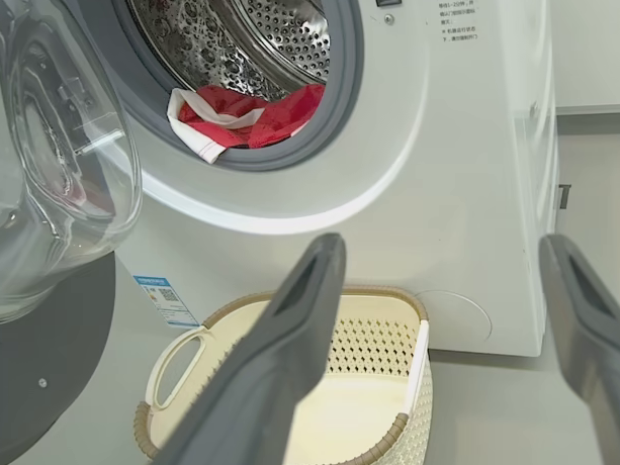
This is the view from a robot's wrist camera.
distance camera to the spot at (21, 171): 33.8 cm
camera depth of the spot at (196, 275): 62.2 cm
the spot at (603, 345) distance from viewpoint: 6.6 cm
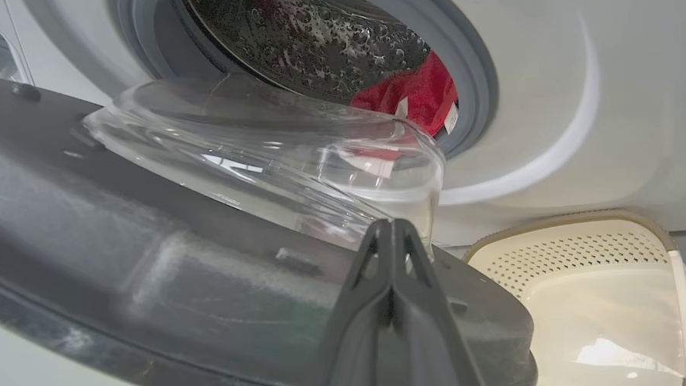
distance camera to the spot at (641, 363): 36.1 cm
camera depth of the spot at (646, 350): 36.1 cm
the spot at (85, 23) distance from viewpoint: 27.5 cm
